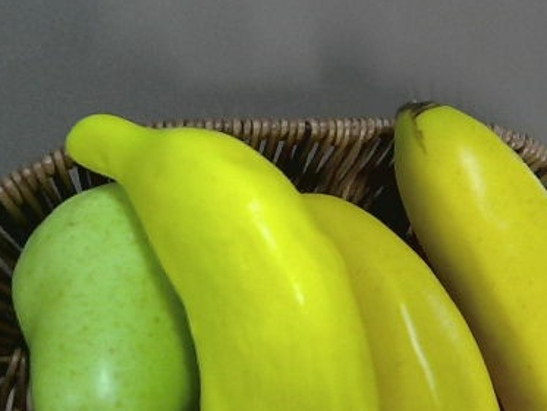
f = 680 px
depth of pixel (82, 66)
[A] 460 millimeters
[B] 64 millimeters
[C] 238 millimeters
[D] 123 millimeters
C
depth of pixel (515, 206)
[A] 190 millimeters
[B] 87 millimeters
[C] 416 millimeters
A
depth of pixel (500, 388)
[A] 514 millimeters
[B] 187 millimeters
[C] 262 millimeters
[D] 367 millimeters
B
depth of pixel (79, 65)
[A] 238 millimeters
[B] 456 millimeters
A
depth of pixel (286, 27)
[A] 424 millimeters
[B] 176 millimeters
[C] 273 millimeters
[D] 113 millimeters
C
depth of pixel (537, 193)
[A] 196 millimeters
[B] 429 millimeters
A
